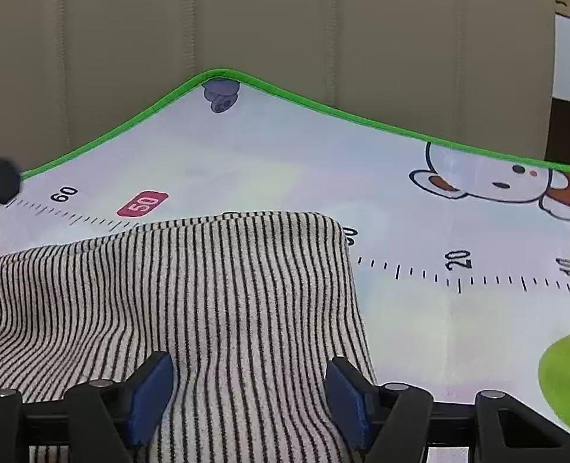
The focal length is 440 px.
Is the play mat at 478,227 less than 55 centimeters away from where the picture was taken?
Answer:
Yes.
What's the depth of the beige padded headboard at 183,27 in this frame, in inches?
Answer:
20.3 inches, roughly.
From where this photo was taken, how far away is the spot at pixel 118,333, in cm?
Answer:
Roughly 15.4 centimeters.
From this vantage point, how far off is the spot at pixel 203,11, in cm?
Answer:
Approximately 51.2 centimeters.
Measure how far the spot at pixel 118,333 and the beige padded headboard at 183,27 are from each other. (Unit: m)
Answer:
Just about 0.476 meters.
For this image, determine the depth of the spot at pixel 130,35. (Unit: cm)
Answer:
51.5 centimeters or so.
